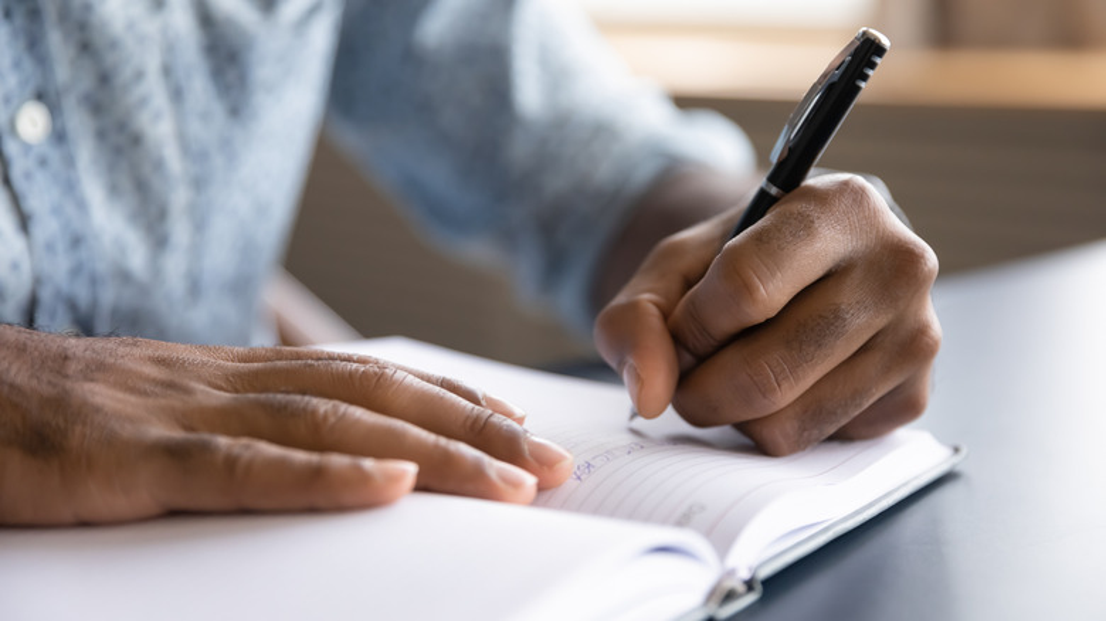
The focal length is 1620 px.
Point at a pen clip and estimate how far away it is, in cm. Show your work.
Pixel: (811, 99)
Opposite edges: (770, 159), (861, 31)
Apparent span = √((861 − 770)² + (159 − 31)²) = 157 px
True span ≈ 4.4 cm
Distance from the camera = focal length × true span ÷ apparent span = 1620 × 4.4 ÷ 157 = 45.4 cm
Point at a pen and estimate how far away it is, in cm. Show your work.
Pixel: (814, 125)
Opposite edges: (630, 420), (877, 31)
Apparent span = √((877 − 630)² + (420 − 31)²) = 461 px
True span ≈ 12.8 cm
Distance from the camera = focal length × true span ÷ apparent span = 1620 × 12.8 ÷ 461 = 45.0 cm
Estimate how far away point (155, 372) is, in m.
0.414
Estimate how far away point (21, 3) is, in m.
0.592
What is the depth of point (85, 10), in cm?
62.1
